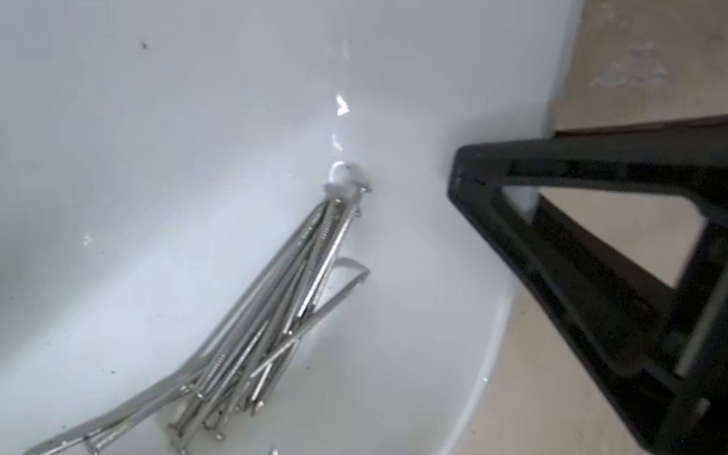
> Which is closer to the camera if you compare point (449, 164) and the storage box at (7, 27)?
The closer one is the storage box at (7, 27).
> Estimate how far from the lens point (454, 230) is.
Somewhere near 181 millimetres.
> Can you tell how far point (279, 70) is from the camera?
It's roughly 183 millimetres from the lens.
> Distance of point (160, 305) from the lens?
The camera is 174 millimetres from point (160, 305).
